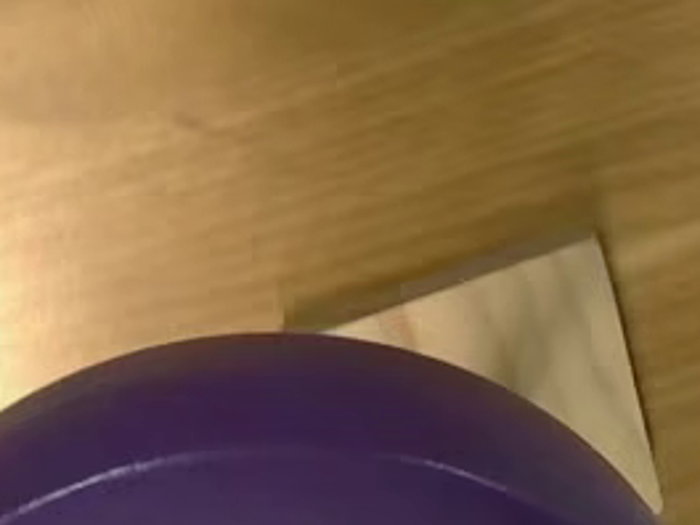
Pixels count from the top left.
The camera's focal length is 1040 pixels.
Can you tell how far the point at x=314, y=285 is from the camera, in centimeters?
27.5 cm.
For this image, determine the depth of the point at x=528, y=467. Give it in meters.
0.077 m.
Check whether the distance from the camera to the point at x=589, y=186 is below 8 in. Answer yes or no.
No.
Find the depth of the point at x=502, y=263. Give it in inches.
10.7 in.
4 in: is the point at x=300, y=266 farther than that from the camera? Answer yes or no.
Yes.
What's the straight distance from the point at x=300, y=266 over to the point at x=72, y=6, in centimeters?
8.6 cm.
